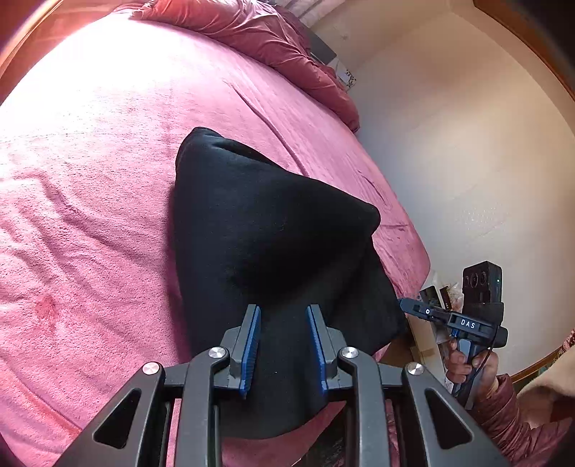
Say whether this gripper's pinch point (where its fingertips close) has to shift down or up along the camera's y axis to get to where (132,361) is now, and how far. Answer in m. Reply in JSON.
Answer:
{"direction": "down", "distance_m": 0.052}

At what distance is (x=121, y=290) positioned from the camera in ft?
0.480

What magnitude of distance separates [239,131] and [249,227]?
0.920ft

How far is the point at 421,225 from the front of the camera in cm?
169.6

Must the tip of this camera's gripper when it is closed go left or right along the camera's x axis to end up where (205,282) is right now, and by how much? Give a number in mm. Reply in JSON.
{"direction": "left", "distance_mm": 51}

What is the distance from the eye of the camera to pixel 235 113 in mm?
372

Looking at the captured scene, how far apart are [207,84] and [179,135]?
0.768 ft

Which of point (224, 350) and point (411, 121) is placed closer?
point (224, 350)

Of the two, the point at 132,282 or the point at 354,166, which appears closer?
the point at 132,282

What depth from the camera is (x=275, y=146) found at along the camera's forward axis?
40.7 centimetres

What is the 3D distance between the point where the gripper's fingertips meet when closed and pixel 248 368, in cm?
5.7

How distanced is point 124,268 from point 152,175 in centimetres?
11.3

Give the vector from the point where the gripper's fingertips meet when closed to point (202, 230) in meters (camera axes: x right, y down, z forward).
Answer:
(-0.058, -0.050, 0.021)

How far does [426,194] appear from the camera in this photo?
1631 mm

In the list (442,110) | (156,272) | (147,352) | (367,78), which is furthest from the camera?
(367,78)

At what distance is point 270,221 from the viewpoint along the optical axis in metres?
0.166

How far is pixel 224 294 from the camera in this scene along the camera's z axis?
139 mm

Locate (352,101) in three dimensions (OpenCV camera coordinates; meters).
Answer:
(0.522, -1.129, 1.335)

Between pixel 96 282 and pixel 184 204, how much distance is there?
102 millimetres

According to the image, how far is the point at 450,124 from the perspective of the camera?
1.341 m

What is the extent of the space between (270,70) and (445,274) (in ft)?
6.507

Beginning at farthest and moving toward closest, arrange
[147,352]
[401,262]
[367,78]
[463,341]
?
[367,78] > [401,262] > [463,341] > [147,352]

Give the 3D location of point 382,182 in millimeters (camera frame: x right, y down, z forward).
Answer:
(570, -390, 1127)

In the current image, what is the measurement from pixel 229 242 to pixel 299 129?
1.790ft

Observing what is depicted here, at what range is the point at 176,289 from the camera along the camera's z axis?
0.599 feet

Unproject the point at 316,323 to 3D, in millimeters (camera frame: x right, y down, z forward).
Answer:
(16, 35, 103)

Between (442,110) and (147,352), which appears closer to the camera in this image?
(147,352)
